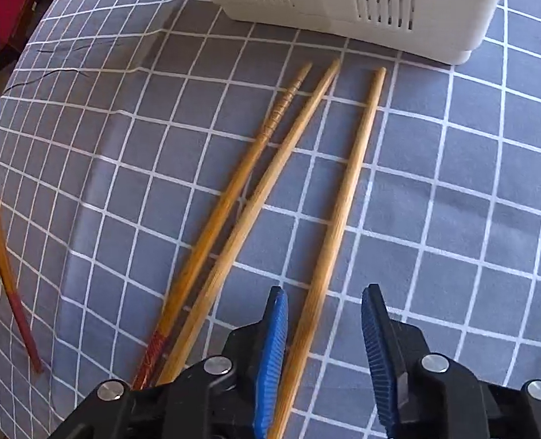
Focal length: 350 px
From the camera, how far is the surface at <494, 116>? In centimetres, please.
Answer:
12.8 centimeters
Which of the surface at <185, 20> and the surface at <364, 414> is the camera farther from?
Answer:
the surface at <185, 20>
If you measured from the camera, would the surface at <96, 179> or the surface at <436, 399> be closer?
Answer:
the surface at <436, 399>
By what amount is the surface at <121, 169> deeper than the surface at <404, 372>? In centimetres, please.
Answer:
10.6 centimeters
